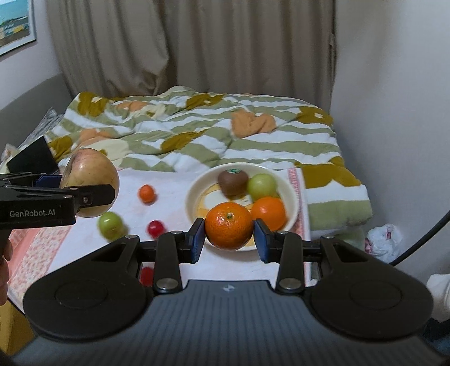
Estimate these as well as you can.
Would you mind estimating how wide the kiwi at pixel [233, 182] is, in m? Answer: 0.057 m.
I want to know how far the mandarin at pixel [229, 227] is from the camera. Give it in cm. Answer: 12.3 cm.
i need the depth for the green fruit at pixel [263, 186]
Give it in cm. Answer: 36.2 cm.
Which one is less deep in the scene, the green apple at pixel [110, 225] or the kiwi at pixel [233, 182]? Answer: The green apple.
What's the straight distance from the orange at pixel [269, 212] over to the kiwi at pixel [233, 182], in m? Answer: 0.098 m.
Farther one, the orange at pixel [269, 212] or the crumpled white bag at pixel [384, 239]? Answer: The crumpled white bag.
